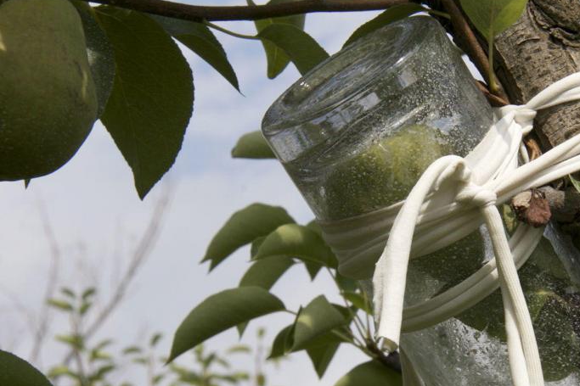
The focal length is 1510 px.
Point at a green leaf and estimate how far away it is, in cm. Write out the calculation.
Position in the image: (145, 95)
Edge pixels: (137, 13), (150, 188)
Size in the image = sqrt((150 - 137)**2 + (188 - 13)**2) = 175 px
Actual size ~ 8.2 cm
Distance from the camera = focal length * actual size / size in the image = 1510 * 8.2 / 175 = 70.8 cm
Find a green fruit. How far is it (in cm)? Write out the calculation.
Position in the image: (383, 171)
Edge pixels: (325, 212), (442, 134)
Size in the image = sqrt((442 - 325)**2 + (212 - 134)**2) = 141 px
Actual size ~ 6.0 cm
Distance from the camera = focal length * actual size / size in the image = 1510 * 6.0 / 141 = 64.3 cm
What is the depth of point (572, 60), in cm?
69.6
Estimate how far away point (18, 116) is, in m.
0.571
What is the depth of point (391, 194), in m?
0.645
